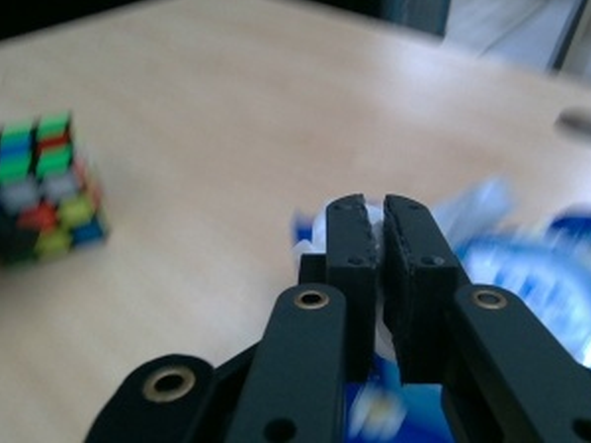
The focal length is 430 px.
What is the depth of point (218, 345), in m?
0.21
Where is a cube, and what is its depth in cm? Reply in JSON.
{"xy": [24, 184], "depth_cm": 21.4}
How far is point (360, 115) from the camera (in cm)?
37.1
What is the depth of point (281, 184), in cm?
30.0
